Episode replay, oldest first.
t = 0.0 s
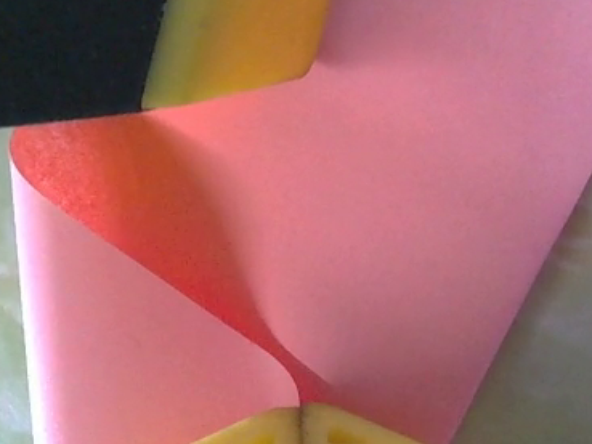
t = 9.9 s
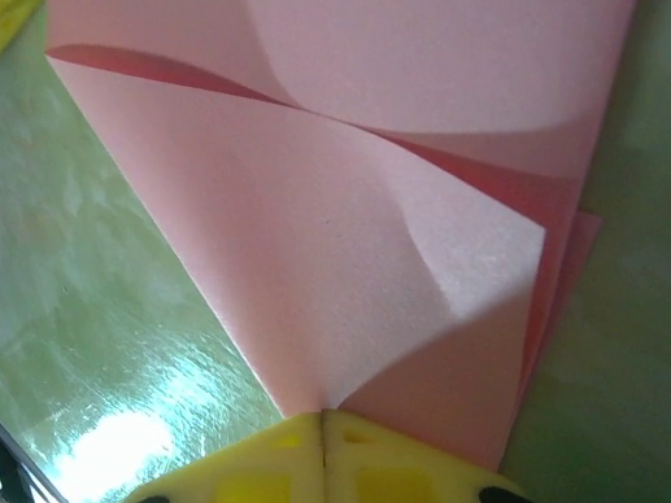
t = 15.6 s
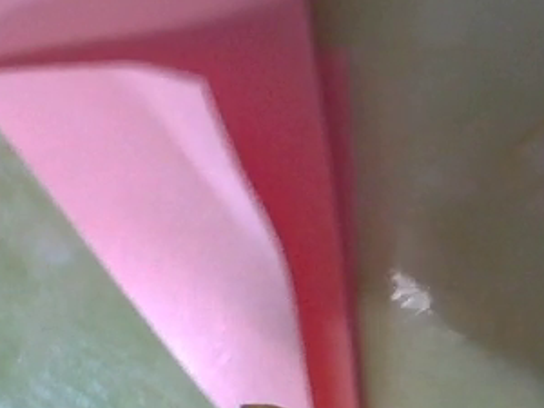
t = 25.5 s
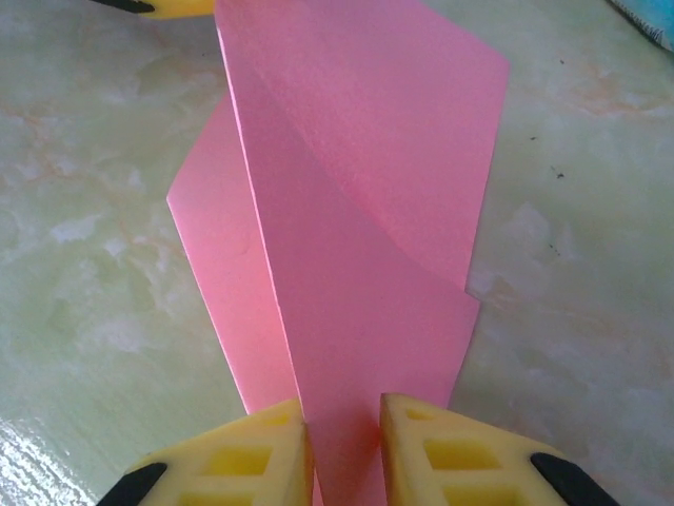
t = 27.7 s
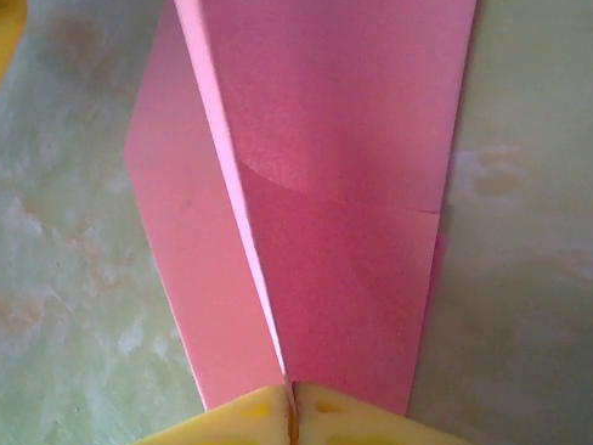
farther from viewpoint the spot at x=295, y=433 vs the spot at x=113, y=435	the spot at x=113, y=435
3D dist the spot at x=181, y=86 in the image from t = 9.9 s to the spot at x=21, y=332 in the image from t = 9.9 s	16 cm
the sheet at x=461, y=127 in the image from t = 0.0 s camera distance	9 cm
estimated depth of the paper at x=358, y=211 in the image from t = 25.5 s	13 cm
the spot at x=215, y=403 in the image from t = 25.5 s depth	11 cm
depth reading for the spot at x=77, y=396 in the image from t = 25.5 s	11 cm
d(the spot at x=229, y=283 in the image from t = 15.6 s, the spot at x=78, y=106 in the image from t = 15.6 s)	5 cm
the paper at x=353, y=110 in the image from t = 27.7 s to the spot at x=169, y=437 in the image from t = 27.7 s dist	8 cm
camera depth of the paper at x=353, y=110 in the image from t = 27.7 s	11 cm
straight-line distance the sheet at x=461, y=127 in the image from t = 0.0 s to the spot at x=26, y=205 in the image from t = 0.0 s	9 cm
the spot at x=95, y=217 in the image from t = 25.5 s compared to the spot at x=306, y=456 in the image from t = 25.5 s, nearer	the spot at x=306, y=456 in the image from t = 25.5 s
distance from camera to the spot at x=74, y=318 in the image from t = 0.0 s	12 cm
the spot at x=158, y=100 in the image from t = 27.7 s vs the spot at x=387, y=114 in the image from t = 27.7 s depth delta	5 cm
